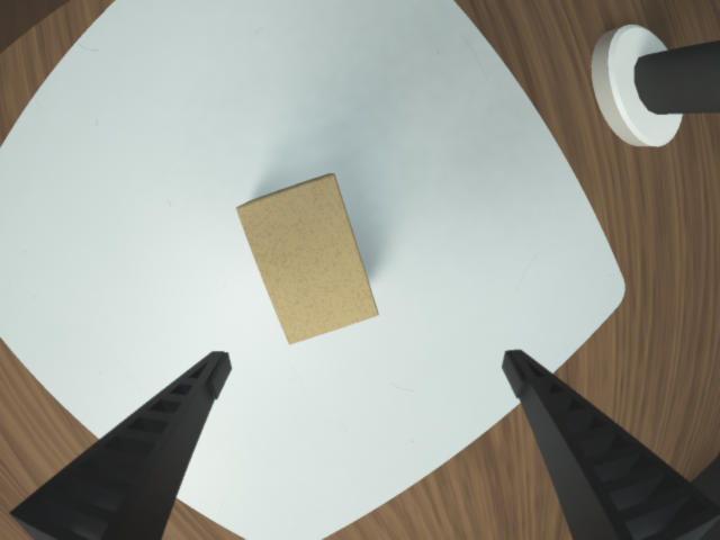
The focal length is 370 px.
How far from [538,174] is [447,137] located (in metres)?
0.065

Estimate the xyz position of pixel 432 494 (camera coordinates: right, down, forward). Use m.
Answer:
(0.060, 0.184, 0.266)

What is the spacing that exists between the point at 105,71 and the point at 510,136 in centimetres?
23.9

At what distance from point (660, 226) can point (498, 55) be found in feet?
0.630

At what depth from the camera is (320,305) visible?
167mm

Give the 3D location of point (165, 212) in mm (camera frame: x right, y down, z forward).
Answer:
(-106, -32, 184)

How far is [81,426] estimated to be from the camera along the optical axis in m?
0.209

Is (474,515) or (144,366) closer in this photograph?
(144,366)

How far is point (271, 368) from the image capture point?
0.216m

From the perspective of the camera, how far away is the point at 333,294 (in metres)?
0.166

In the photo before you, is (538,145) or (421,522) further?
(421,522)

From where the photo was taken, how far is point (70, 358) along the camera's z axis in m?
0.195

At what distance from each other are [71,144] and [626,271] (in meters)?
0.387

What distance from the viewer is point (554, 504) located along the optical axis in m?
0.304

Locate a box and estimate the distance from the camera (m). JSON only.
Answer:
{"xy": [308, 258], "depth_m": 0.160}

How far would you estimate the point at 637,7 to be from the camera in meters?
0.184

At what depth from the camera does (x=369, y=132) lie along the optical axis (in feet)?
0.619

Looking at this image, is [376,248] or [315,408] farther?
[315,408]
